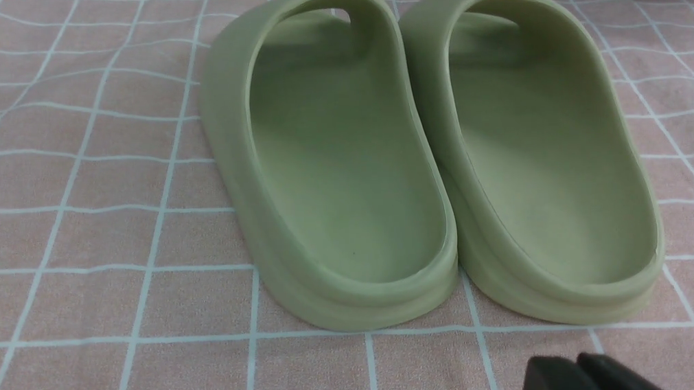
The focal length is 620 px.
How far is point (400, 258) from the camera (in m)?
0.283
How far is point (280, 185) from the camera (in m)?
0.316
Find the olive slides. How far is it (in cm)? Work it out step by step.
Pixel: (430, 167)
Edges: (218, 167), (634, 152)
Apparent size = √((634 - 218)² + (167 - 152)²) = 416 px
Physical size ≈ 20.9 cm
Depth = focal length × physical size / apparent size = 620 × 20.9 / 416 = 31.1 cm
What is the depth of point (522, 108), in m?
0.359
